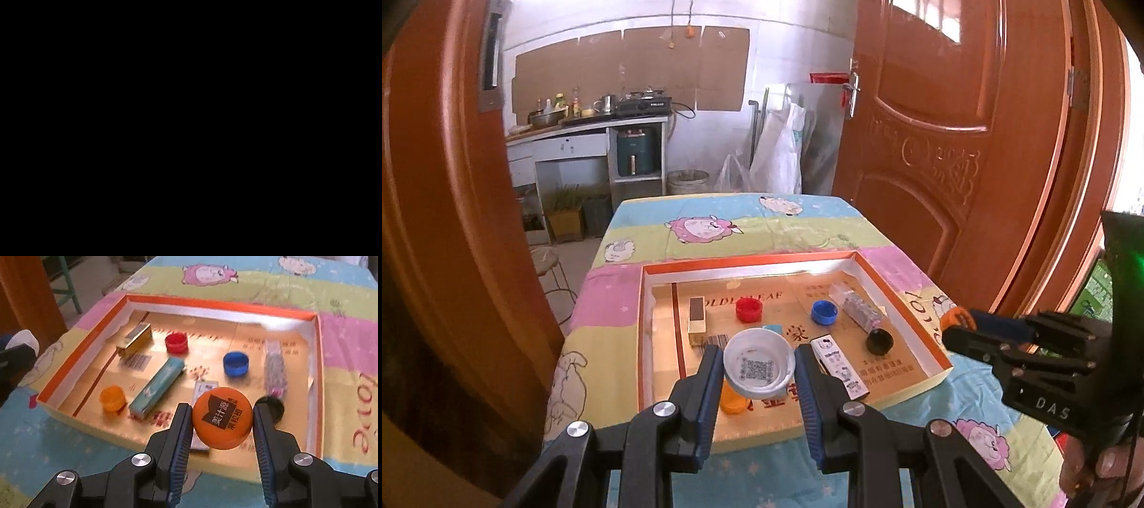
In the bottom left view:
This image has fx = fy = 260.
- Check whether the blue cap near x=236, y=364 measures more than 0.8 inches from side to side.
- Yes.
- camera to the orange cap near x=222, y=423 distance pls
(in inches) Round it.
- 4 inches.
- Guess how far the red cap near x=177, y=343 is from the lens. (in inches) Round it.
- 13 inches.
